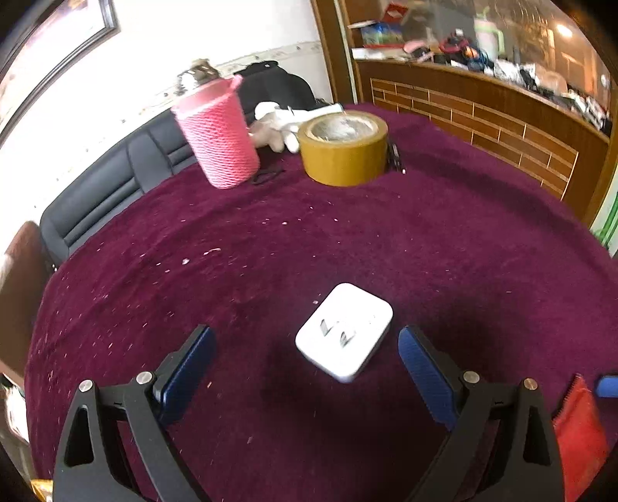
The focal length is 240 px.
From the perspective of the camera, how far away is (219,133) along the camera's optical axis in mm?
239

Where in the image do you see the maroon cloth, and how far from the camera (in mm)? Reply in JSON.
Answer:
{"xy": [464, 251], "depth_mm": 165}

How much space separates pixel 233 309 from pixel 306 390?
0.08 metres

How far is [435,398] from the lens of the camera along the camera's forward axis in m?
0.07

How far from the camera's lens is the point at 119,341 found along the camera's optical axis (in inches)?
6.85

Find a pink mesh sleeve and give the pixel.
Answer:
(220, 135)

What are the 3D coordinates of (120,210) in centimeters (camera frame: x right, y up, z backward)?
(-96.0, 25.4, -92.2)

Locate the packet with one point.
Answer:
(579, 433)

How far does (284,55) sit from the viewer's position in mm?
1077

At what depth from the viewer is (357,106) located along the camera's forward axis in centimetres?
42.5

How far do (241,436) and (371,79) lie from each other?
1.29 metres

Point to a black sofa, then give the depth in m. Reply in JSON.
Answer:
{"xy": [116, 185], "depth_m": 0.873}

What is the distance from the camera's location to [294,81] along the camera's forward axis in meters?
1.05

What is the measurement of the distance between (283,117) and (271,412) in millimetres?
347

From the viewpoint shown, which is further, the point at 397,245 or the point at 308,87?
the point at 308,87

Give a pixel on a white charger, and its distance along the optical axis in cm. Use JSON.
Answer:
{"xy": [344, 332], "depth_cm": 12.2}

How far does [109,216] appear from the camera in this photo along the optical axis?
0.91 m

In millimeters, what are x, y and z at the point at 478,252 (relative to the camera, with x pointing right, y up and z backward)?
(142, 6, -161)

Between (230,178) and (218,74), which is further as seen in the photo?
(230,178)

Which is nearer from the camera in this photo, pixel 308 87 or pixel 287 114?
pixel 287 114

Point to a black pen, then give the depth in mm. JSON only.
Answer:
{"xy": [396, 158], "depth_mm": 253}

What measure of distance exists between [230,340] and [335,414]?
3.52 inches

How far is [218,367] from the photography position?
0.15 metres
